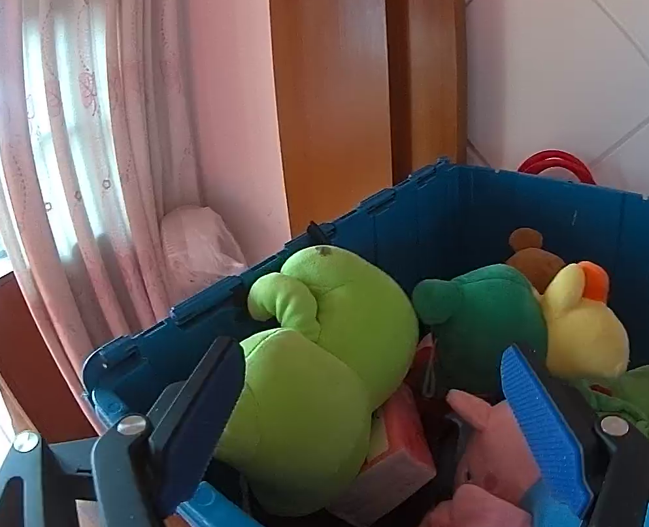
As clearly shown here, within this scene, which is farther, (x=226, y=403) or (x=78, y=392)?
(x=78, y=392)

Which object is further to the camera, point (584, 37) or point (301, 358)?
point (584, 37)

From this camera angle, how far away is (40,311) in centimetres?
93.5

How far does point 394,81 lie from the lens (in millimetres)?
663

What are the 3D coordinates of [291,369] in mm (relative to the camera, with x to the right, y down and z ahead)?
(-19, 59, 218)

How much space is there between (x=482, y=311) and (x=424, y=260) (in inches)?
9.19

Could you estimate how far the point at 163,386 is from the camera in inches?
9.55

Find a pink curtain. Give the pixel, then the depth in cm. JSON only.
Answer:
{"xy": [76, 57], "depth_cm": 85.4}

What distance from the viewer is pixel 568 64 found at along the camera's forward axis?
0.555m

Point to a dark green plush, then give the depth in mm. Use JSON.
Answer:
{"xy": [487, 310], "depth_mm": 274}

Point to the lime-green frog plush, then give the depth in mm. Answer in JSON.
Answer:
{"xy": [319, 358], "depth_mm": 232}

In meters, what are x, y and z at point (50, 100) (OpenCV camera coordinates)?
(-0.759, -0.417, 0.838)

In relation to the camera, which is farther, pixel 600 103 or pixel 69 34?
pixel 69 34

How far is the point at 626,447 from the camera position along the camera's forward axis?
0.194 ft

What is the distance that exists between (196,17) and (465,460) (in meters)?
1.387

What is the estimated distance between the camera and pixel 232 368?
10.7 cm

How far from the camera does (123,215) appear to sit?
1087 millimetres

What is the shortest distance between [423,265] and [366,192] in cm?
31.4

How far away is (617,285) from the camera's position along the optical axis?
0.455m

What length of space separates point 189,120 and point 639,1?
1.325 meters

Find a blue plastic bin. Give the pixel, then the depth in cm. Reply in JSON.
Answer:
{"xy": [619, 221], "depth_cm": 42.6}
